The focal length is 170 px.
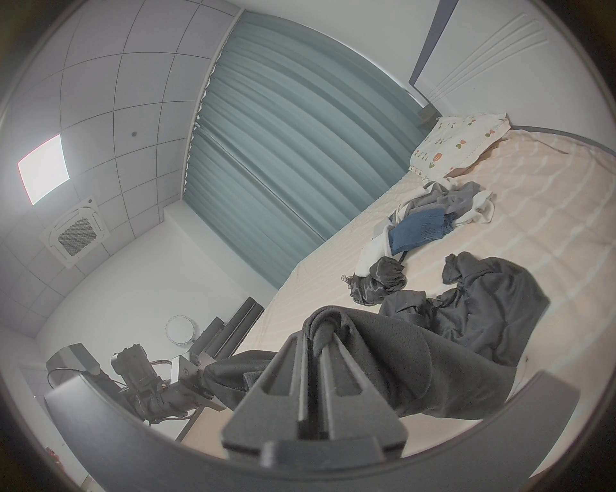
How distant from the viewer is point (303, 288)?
1112 mm

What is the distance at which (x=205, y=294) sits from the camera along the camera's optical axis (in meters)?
2.69

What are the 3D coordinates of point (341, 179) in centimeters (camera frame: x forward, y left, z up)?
(160.9, -34.8, 67.4)

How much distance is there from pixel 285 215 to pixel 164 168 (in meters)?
2.14

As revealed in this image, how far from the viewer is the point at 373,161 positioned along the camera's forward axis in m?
1.39

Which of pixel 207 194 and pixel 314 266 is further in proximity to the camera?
pixel 207 194

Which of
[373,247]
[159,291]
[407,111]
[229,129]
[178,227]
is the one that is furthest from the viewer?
[178,227]

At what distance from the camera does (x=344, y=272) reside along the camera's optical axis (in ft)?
2.56

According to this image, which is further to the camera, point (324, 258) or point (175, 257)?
point (175, 257)

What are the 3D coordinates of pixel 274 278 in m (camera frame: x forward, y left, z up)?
(3.056, 0.615, -0.614)

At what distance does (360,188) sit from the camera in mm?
1583

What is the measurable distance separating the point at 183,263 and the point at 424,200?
357.2 centimetres

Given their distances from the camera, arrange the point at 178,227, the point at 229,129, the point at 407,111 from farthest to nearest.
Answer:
the point at 178,227 → the point at 229,129 → the point at 407,111

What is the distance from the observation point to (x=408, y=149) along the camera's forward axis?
1.20 m

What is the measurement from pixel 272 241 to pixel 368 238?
1862 mm

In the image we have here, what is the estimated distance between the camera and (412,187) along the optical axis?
2.530 ft

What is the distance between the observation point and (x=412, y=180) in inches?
32.62

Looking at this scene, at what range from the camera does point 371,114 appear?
1.16 metres

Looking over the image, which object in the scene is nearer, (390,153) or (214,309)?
(390,153)

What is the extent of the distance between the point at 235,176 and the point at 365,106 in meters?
1.79

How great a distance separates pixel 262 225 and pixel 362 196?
1.46m

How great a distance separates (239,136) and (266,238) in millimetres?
1479

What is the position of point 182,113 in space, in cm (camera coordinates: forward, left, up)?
(151.0, 167.0, 178.1)
